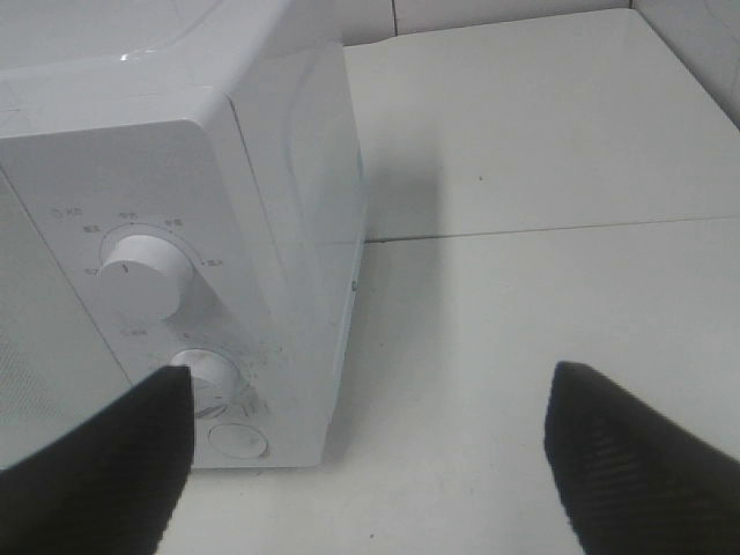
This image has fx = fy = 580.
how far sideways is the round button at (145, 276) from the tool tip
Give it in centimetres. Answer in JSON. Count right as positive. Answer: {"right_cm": -9.4}
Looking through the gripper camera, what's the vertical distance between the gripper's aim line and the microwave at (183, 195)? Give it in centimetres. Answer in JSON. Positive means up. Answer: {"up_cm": 0.9}
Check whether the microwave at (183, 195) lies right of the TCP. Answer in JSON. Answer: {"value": false}
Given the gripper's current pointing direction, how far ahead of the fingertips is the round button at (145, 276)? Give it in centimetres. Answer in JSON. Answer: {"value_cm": 12.9}
